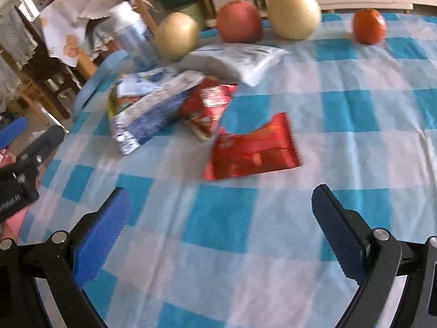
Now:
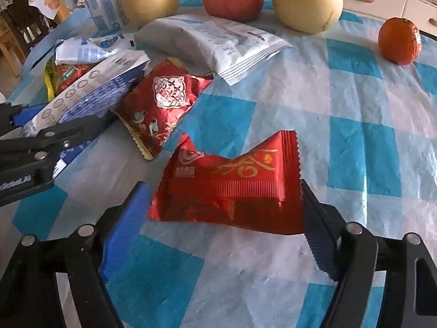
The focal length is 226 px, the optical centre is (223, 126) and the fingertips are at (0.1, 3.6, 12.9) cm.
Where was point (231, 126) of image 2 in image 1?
[259, 111]
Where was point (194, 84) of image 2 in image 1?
[227, 89]
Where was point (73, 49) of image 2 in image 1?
[130, 86]
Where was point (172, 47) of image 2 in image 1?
[207, 69]
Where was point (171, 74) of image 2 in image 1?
[211, 86]
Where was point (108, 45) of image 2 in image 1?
[157, 78]
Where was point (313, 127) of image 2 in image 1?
[310, 101]
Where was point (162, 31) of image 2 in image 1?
[197, 60]
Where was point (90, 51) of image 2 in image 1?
[144, 87]
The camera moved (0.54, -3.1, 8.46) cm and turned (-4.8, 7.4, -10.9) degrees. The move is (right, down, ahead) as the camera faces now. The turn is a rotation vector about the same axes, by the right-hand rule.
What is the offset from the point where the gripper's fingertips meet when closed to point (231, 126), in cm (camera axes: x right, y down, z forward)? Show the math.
Match in image 1: (259, 111)
Lens distortion: small
Corrected for the turn = (259, 111) rotated by (4.8, -7.4, 10.9) degrees = (234, 97)
Shift in y = 97 − 126 = -29 px
Pixels from centre = 97 − 126 = -29 px
Depth = (focal length × move down − pixels from centre × move ahead) ÷ shift = (226 × (-3.1) − (-29) × 8.46) ÷ (-29) = (-700.6 − (-245.34)) ÷ (-29) = -455.26 ÷ (-29) = 15.7 cm
Right of the camera = (x − centre x) × depth ÷ focal length = (231 − 223) × 15.7 ÷ 226 = 0.6 cm
Down from the camera = (y − centre y) × depth ÷ focal length = (126 − 126) × 15.7 ÷ 226 = 0.0 cm
From the fingertips = (right, down, depth) − fingertips = (0.6, 0.0, 15.7) − (0.1, 3.6, 12.9) = (0.5, -3.6, 2.8) cm
If I closed now, would that point be between the fingertips? no
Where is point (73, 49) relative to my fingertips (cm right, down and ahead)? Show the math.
Match in image 1: (130, 86)
Lens distortion: too large to triangulate
Depth ≈ 17.5 cm
Right of the camera ≈ -14.7 cm
Down from the camera ≈ -7.5 cm
From the fingertips = (right, down, depth) − fingertips = (-14.7, -7.5, 17.5) − (0.1, 3.6, 12.9) = (-14.8, -11.1, 4.6) cm
If I closed now, would that point be between the fingertips? no
